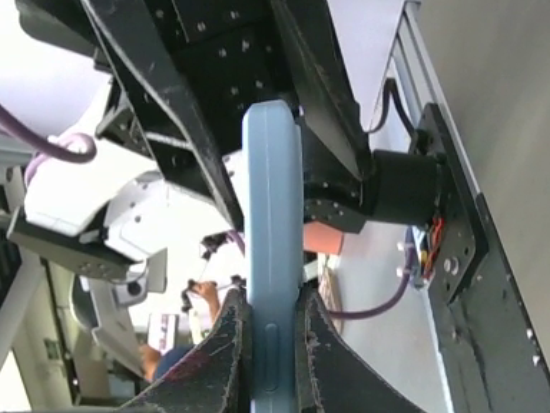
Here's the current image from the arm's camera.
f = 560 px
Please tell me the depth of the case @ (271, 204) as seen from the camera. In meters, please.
0.124
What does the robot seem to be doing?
Holding up a pale blue case
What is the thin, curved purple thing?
A cable
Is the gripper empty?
No, it is holding something between its fingers.
